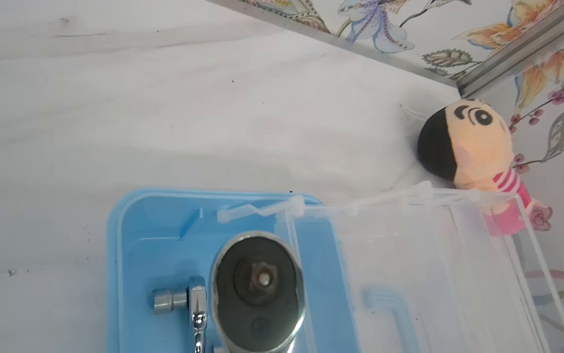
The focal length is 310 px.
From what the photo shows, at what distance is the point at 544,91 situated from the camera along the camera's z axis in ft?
1.859

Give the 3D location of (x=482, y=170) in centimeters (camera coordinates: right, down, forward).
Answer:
(24.2, -0.4, 40.3)

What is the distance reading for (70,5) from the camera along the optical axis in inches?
11.03

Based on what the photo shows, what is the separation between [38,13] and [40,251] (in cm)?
19.1

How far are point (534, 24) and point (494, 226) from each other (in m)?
0.342

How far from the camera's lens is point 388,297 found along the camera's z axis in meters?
0.331

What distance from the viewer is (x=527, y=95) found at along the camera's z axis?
0.586 m

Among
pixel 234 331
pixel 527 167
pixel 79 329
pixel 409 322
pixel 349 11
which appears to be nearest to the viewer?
pixel 234 331

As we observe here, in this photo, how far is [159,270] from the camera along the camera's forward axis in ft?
0.736

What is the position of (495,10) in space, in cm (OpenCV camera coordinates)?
(31.8, -22.9, 52.2)

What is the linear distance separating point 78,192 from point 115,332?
0.122 meters

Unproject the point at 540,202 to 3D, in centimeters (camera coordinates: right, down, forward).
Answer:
(42.1, 4.3, 54.5)

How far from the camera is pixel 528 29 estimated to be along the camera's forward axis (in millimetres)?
568

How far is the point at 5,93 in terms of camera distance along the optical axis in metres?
0.223

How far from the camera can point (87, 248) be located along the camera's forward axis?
0.209 meters

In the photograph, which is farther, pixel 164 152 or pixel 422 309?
pixel 422 309

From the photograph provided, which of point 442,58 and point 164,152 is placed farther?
point 442,58

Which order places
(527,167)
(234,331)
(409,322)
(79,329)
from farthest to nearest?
(527,167)
(409,322)
(79,329)
(234,331)

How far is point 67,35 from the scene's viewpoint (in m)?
0.267

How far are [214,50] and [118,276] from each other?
261 millimetres

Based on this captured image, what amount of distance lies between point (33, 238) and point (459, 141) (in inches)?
16.89

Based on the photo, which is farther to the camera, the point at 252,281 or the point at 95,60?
the point at 95,60

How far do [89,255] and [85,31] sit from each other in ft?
0.618
